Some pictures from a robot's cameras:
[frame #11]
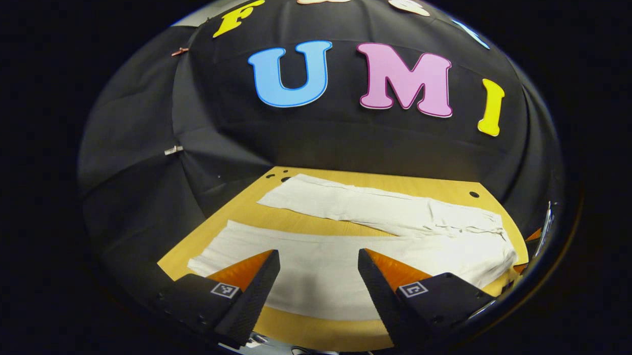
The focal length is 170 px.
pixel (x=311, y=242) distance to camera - 36.4 centimeters
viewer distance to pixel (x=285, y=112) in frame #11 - 58.2 centimeters
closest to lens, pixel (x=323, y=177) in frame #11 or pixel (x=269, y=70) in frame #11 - pixel (x=269, y=70) in frame #11
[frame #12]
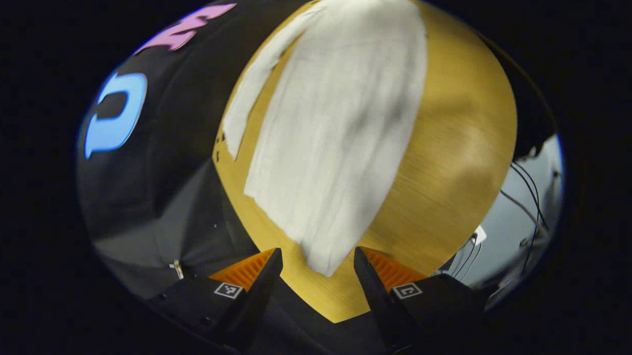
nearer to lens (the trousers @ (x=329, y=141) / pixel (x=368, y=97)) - pixel (x=368, y=97)
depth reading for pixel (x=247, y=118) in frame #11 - 63.9 centimeters
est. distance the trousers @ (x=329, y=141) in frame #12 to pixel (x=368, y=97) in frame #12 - 6.4 centimeters
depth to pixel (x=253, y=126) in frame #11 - 65.6 centimeters
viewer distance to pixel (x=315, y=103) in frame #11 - 53.0 centimeters
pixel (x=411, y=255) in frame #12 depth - 9.7 centimeters
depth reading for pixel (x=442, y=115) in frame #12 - 8.4 centimeters
